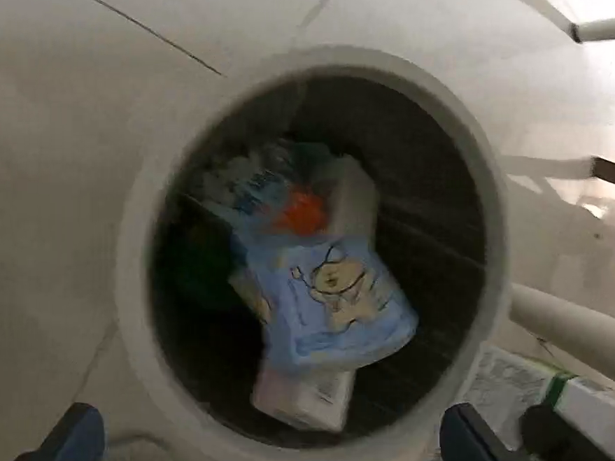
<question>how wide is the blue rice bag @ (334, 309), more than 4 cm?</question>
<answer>Yes</answer>
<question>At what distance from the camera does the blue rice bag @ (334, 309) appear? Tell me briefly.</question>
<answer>Estimated at 23.4 cm.</answer>
